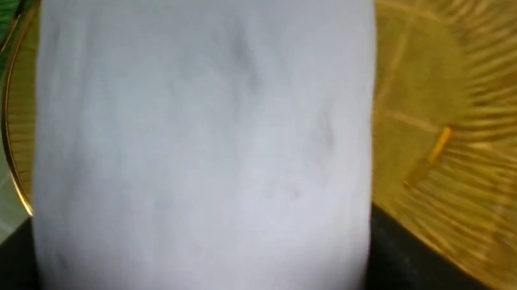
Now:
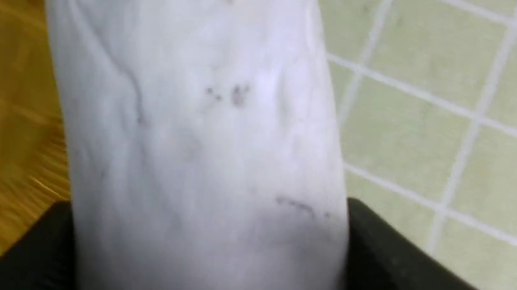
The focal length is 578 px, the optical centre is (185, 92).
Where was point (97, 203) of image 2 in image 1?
moved
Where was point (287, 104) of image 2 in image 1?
moved
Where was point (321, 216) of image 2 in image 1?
moved
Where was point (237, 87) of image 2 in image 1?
moved
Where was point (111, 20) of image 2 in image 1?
moved
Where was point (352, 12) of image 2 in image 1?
out of view
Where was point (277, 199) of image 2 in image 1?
moved
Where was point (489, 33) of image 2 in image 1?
out of view
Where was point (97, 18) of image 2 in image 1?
moved
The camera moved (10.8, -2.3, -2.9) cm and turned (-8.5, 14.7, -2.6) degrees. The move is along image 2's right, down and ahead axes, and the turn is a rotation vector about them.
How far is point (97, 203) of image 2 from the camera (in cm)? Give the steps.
In image 1: it moved, so can't triangulate
Depth by eye: about 9.4 cm
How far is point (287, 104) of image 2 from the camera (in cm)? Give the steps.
In image 1: it moved, so can't triangulate
Depth by eye: about 9.4 cm
